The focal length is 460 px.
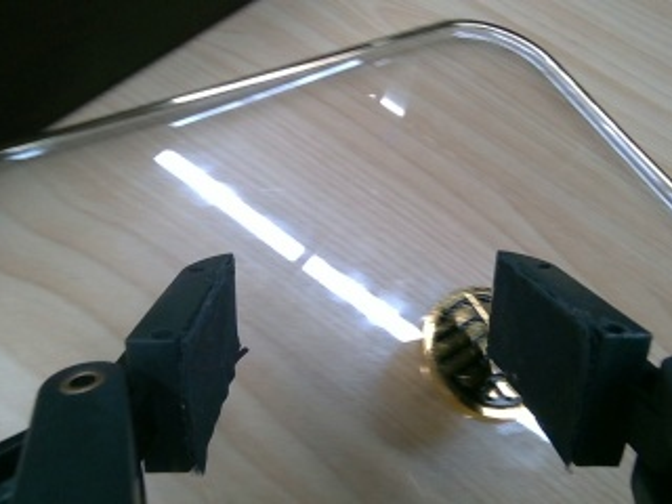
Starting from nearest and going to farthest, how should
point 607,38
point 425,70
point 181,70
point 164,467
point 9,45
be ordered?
point 164,467
point 9,45
point 181,70
point 425,70
point 607,38

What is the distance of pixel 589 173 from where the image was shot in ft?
0.610

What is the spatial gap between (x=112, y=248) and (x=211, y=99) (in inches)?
2.71

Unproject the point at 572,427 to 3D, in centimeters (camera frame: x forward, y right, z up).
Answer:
(7.2, 3.7, -2.8)

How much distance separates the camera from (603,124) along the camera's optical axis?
200 mm

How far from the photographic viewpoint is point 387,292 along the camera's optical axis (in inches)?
5.76

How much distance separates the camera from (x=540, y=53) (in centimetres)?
21.6

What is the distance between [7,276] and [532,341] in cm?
13.7

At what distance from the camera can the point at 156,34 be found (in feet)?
0.545

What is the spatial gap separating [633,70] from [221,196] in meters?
0.208

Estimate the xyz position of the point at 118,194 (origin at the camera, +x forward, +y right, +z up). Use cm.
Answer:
(14.6, -7.0, 1.9)

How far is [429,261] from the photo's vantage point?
0.154 m

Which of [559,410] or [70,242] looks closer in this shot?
[559,410]

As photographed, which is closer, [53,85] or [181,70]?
[53,85]

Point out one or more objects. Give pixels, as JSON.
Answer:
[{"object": "clear lid", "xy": [198, 179]}]

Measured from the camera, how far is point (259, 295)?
0.138m

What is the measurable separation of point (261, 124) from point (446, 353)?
106mm

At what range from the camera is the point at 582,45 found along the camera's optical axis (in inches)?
8.89
